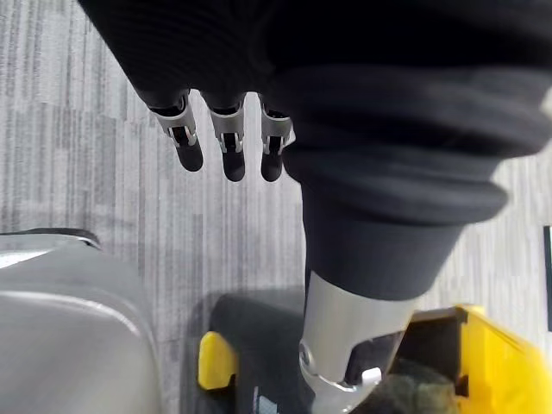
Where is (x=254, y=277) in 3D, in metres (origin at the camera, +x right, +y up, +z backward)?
(-0.069, -0.151, -0.635)

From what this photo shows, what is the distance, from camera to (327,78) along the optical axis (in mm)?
61

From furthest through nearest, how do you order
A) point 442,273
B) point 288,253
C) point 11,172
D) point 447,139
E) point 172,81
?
point 442,273 → point 288,253 → point 11,172 → point 172,81 → point 447,139

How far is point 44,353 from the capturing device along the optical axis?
4.95 inches

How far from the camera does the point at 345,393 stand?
114 millimetres

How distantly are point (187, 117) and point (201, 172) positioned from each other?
0.459 meters

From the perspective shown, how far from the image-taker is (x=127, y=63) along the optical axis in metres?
0.075

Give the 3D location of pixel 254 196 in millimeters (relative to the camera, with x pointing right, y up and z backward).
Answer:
(-72, 47, -642)

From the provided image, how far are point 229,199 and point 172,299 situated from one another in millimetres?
244

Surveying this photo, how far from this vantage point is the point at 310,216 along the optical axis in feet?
0.233

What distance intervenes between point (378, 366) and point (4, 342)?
169 millimetres

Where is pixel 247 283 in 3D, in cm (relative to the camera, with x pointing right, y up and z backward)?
(-8.6, -16.3, -62.3)

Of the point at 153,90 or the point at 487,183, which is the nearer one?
the point at 487,183

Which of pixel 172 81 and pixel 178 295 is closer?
pixel 172 81

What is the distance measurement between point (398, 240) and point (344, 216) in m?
0.014

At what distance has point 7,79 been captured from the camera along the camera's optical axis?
0.412 meters

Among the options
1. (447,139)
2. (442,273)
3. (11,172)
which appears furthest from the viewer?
(442,273)

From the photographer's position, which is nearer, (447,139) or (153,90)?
(447,139)

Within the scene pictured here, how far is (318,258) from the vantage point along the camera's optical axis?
77 mm

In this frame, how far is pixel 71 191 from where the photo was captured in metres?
0.452

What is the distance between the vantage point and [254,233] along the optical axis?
0.638 meters

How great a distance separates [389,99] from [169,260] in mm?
552

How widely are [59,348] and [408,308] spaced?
0.168 m
